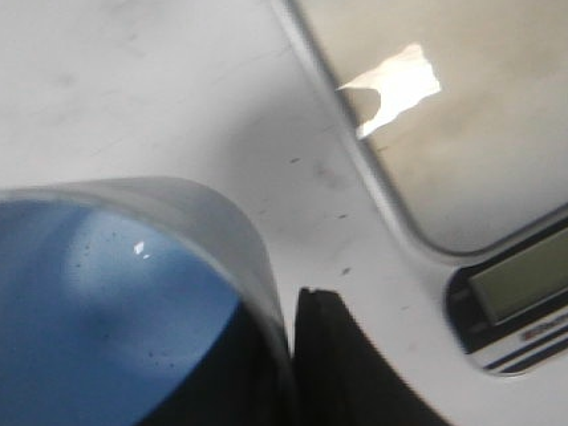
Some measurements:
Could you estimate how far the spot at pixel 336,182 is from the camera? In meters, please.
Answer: Depth: 0.265 m.
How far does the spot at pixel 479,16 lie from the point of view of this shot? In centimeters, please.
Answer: 21.4 cm, roughly.
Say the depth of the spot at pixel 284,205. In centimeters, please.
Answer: The spot at pixel 284,205 sits about 26.7 cm away.
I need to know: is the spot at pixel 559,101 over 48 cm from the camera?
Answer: no
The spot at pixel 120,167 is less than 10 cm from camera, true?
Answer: no
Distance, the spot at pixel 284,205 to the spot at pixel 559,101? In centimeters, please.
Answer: approx 11.0 cm
